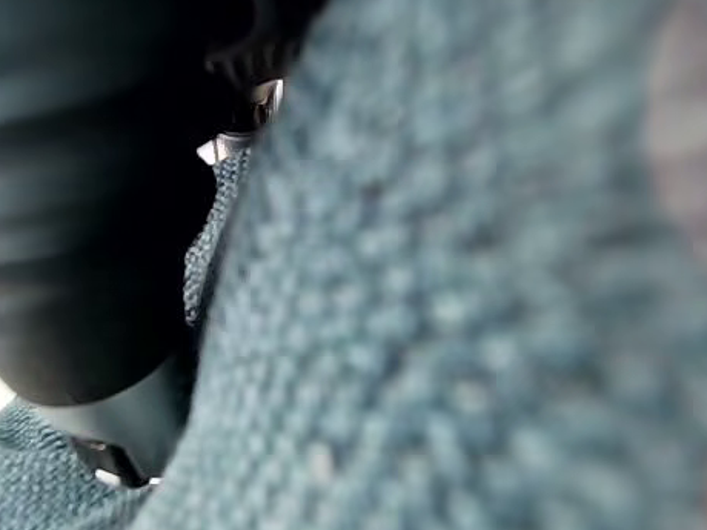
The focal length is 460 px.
d(the spot at pixel x=132, y=60, the spot at pixel x=29, y=361) (cm)	4.5
measured depth of the spot at pixel x=19, y=383 (cm)	6.3
depth at the spot at pixel x=655, y=381 (cm)	3.8
viewer distance to the spot at pixel x=29, y=361 (cm)	6.0
